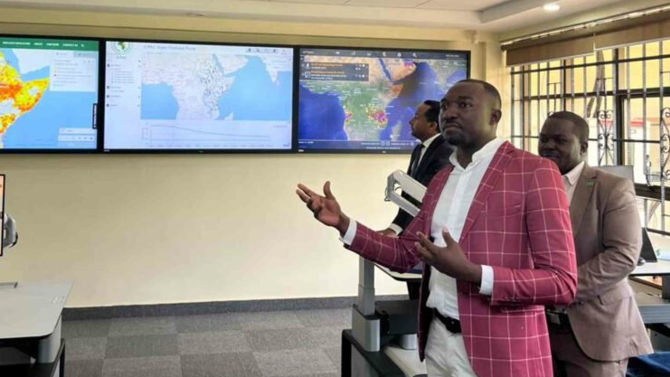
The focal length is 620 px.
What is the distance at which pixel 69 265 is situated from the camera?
4651 millimetres

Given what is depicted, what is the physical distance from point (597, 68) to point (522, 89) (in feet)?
2.92

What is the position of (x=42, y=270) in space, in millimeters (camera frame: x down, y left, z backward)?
(621, 2201, -4603)

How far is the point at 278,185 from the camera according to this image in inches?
199

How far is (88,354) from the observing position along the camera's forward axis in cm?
395

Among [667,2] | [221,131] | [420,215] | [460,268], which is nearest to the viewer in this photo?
[460,268]

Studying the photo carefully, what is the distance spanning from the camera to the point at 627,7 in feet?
13.8

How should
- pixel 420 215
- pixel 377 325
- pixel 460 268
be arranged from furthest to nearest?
pixel 377 325
pixel 420 215
pixel 460 268

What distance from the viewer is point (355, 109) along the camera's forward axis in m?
5.05

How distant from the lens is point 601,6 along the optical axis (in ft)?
14.4

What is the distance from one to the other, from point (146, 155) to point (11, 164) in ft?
3.20

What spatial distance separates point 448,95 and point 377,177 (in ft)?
11.7

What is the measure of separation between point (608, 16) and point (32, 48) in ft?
13.3

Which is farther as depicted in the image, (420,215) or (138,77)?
(138,77)

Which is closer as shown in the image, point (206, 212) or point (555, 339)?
point (555, 339)

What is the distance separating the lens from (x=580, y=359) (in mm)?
2140

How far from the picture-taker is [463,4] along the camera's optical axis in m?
4.67

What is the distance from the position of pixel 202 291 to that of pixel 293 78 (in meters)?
1.84

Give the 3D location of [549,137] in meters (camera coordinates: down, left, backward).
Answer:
(-0.19, -0.78, -2.32)

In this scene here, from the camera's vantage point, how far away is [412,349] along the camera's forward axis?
2.70m

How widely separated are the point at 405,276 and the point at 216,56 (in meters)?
2.61

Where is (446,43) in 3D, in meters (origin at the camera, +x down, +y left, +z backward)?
(-1.25, -0.95, -5.39)

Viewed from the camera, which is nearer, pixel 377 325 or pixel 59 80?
pixel 377 325
